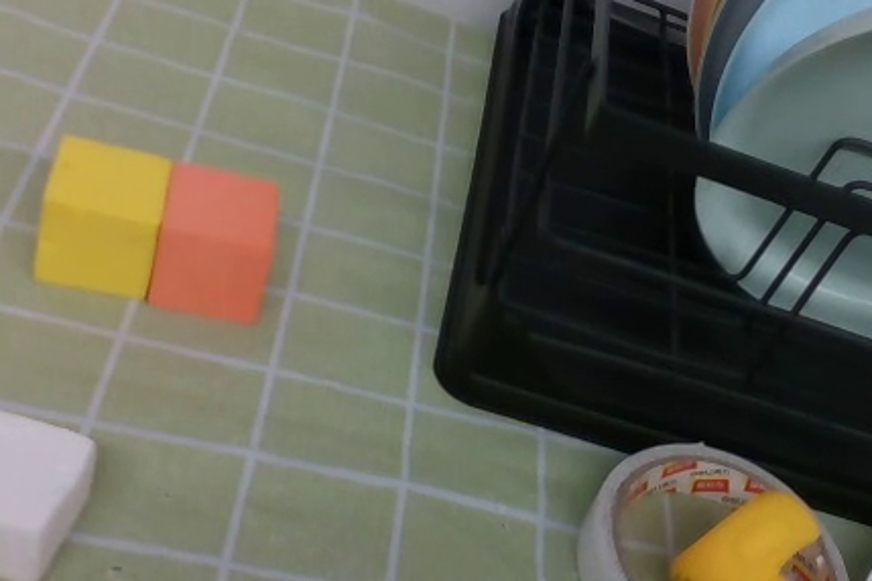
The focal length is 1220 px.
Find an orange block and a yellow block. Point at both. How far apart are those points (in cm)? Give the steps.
Orange block: at (214, 240), depth ≈ 42.5 cm
Yellow block: at (108, 218), depth ≈ 41.3 cm
Gap in the image plane ≈ 3.2 cm
Depth gap = 42.5 − 41.3 = 1.2 cm
Total distance = √(gap in the image plane² + depth gap²) = √(3.2² + 1.2²) = 3.4 cm
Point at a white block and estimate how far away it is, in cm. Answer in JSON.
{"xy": [13, 494], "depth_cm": 33.8}
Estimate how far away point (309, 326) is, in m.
0.464
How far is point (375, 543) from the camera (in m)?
0.404
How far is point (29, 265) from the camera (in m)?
0.433
